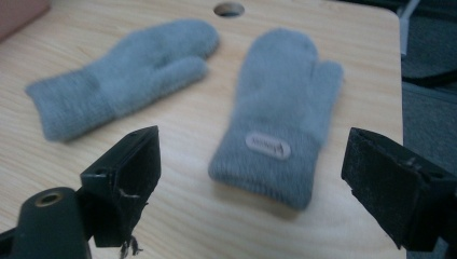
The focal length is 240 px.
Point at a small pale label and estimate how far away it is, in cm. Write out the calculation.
Pixel: (262, 142)
Opposite edges: (246, 137), (290, 153)
Span in pixels = sqrt((290 - 246)^2 + (153 - 137)^2) = 47 px
True span: about 3.8 cm
Depth = focal length * true span / span in pixels = 240 * 3.8 / 47 = 19.4 cm
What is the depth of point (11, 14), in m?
0.34
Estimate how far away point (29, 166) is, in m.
0.22
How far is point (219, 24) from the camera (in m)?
0.35
